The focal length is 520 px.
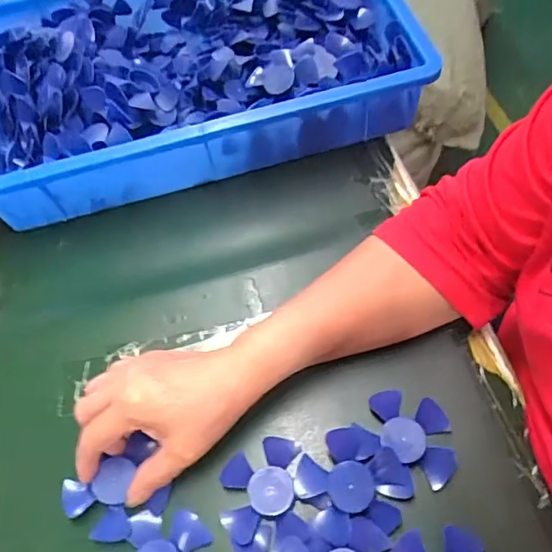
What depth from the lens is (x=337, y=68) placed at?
0.46 metres

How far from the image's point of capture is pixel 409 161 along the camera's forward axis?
93.5 centimetres

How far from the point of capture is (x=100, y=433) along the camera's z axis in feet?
1.11

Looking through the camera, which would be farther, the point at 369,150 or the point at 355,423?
the point at 369,150

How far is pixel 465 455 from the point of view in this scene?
361 millimetres

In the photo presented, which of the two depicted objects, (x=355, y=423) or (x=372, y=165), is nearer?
(x=355, y=423)

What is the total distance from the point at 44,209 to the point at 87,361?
0.511ft

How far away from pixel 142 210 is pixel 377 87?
0.25 m

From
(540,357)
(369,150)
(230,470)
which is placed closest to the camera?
(540,357)

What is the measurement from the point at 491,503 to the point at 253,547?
0.16 metres

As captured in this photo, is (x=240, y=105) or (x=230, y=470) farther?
(x=240, y=105)

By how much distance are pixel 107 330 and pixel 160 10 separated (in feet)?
1.25

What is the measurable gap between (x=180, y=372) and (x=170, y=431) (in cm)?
3.8

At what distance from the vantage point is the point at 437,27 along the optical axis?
101.6cm

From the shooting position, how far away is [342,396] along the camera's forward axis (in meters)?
0.39

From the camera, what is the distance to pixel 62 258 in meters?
0.48

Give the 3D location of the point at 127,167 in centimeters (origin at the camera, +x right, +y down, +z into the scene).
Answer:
(-13.0, -9.5, 45.2)

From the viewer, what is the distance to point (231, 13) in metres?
0.55

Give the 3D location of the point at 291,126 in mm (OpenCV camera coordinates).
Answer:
(14, -134, 459)

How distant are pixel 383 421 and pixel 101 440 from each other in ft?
0.64

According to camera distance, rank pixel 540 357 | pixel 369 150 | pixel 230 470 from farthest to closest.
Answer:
pixel 369 150, pixel 230 470, pixel 540 357

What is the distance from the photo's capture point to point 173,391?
335 millimetres

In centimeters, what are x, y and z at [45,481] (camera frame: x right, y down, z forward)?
(-16.5, 14.7, 37.3)
